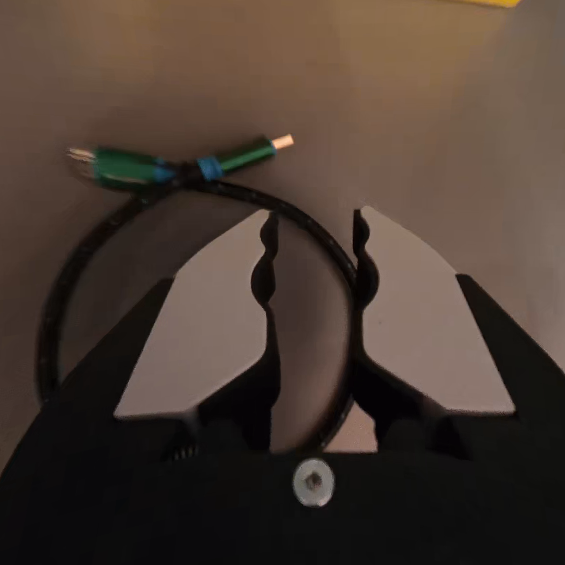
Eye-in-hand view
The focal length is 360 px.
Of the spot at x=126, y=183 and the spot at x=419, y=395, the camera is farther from the spot at x=126, y=183.
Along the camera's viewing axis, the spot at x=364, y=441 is 6.9 inches out.
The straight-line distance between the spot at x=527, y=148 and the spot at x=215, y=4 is 7.9 inches.
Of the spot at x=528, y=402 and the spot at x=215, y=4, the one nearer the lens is the spot at x=528, y=402.
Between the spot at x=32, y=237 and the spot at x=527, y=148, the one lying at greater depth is the spot at x=527, y=148.
